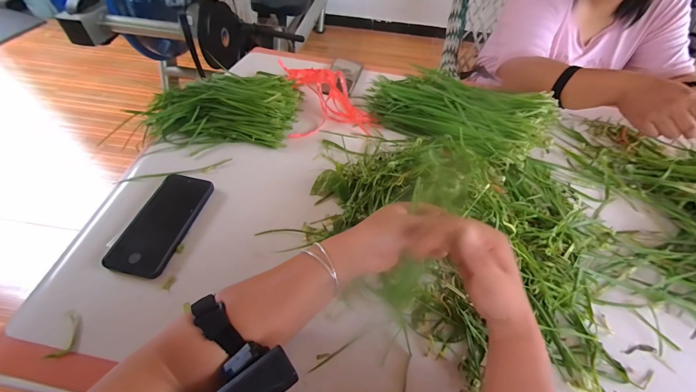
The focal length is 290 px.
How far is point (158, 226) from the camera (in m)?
0.419
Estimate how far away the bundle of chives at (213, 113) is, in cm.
55.8
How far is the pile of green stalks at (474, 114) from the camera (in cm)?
60.2
